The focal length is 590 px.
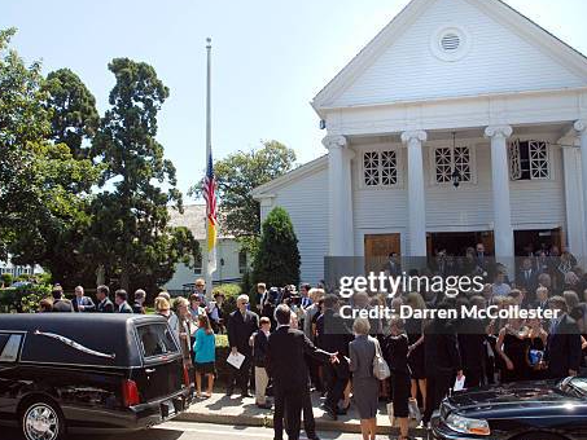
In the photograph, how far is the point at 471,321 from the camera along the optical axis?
331 inches

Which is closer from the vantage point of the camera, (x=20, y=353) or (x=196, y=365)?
(x=20, y=353)

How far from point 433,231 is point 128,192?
1330cm

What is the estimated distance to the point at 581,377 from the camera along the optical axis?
6.90 metres

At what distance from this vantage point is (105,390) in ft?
22.6

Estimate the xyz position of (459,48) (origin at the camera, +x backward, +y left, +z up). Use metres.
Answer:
(-19.98, -5.52, 5.74)

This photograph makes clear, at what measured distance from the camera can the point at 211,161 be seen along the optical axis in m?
18.0

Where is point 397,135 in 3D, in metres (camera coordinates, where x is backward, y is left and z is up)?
(-20.11, -3.48, 2.87)

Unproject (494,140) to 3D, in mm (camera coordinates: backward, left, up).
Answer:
(-18885, -6267, 2501)

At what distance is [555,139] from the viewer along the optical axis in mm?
20723

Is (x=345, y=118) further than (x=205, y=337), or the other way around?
(x=345, y=118)

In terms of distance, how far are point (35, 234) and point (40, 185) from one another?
163 centimetres

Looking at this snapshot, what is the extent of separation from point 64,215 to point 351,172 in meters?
10.6

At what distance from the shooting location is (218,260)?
146ft

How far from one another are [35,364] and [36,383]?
9.5 inches

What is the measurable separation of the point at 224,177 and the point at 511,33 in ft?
82.2

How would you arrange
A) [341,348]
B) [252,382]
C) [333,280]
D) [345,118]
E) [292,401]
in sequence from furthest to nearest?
[345,118]
[333,280]
[252,382]
[341,348]
[292,401]

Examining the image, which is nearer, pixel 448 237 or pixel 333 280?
pixel 333 280

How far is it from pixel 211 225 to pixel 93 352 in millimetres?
10886

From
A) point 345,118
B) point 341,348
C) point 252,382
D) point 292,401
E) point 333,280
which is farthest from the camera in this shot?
point 345,118

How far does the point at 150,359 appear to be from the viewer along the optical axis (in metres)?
7.36

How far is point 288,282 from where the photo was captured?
1999 centimetres

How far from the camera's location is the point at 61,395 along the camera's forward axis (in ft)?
22.9
